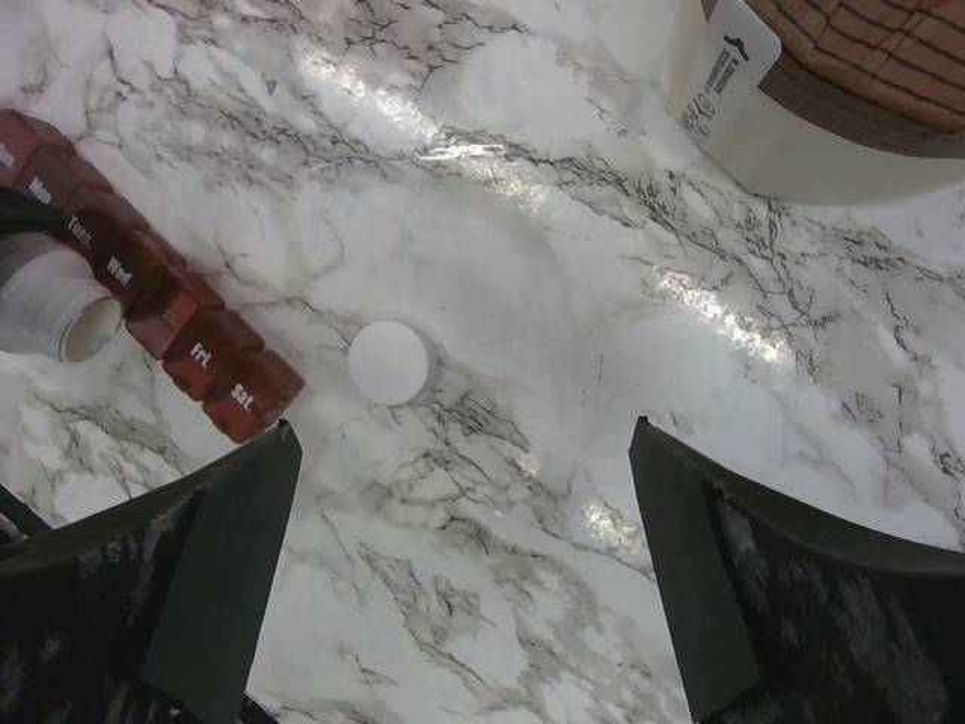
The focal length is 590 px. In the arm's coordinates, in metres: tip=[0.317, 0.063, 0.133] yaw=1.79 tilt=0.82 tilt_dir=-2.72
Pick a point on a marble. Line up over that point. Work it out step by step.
Marble: pixel (471, 169)
Where the gripper would land: (528, 388)
Gap right in the picture ≈ -0.025 m
Gap up in the picture ≈ 0.097 m
Picture right, in the arm's axes = (cos(yaw), sin(yaw)) = (cos(1.79), sin(1.79)) = (-0.217, 0.976)
Picture up, in the arm's axes = (-sin(yaw), cos(yaw)) = (-0.976, -0.217)
Move = gap right × picture right + gap up × picture up = -0.025 × (-0.217, 0.976) + 0.097 × (-0.976, -0.217) = (-0.089, -0.045) m
Target = tip + move = (0.317, 0.063) + (-0.089, -0.045) = (0.228, 0.018) m
Distance to move = √((-0.089)² + (-0.045)²) = 0.100 m
Lined up before the move (within 0.02 m)? 0.100 ≥ 0.02, so no
